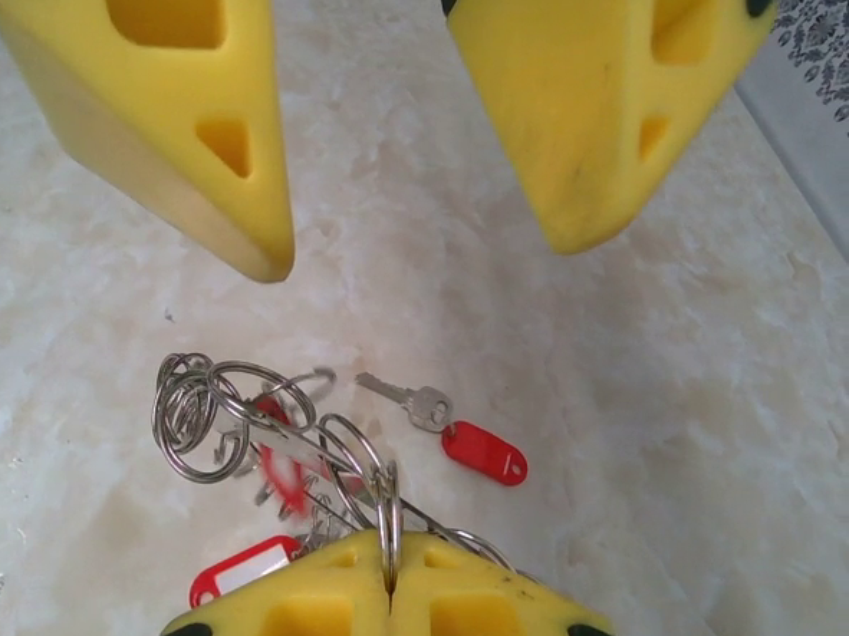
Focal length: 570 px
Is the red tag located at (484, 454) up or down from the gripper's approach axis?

Down

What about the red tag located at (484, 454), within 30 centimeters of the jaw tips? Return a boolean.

True

